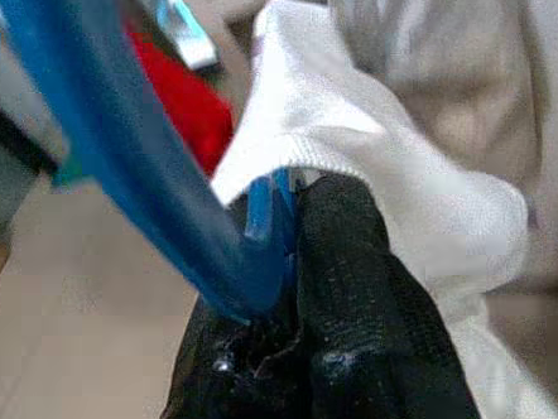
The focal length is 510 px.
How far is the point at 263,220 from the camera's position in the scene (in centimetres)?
7.0

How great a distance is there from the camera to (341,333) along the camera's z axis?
2.33 inches

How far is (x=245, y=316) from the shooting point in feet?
0.199

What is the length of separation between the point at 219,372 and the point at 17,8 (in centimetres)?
4.2

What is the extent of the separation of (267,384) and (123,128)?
33 millimetres

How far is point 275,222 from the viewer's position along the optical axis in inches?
2.80

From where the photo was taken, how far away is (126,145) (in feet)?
0.160

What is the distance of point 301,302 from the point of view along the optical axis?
0.065m

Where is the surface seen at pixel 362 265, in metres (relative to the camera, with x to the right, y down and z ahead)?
(0.011, 0.007, 0.066)

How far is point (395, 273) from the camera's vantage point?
6.6 centimetres

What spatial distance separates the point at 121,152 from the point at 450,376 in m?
0.044

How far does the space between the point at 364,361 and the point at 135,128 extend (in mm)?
34

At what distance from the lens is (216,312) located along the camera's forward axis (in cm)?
6.4

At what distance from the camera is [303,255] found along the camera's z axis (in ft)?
0.226

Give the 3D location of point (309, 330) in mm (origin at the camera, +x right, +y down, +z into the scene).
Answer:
(4, 14, 62)

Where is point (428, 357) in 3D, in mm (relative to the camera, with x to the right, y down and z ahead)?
(17, 17, 59)

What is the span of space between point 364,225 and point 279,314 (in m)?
0.018
